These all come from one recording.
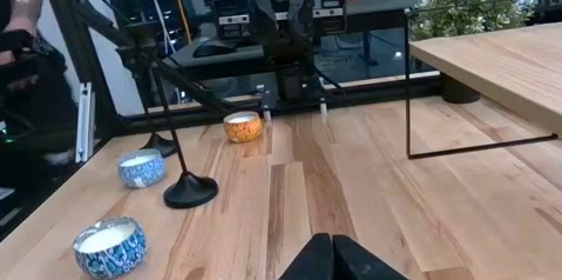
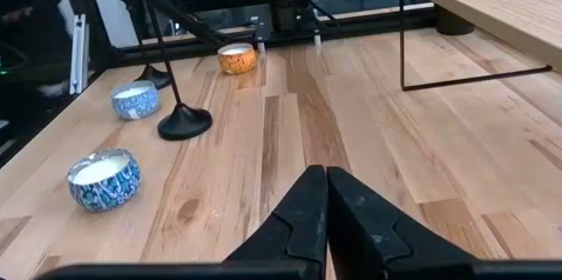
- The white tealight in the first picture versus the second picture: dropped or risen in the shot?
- dropped
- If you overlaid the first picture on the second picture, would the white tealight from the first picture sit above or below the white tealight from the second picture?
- below
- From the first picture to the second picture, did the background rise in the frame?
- yes
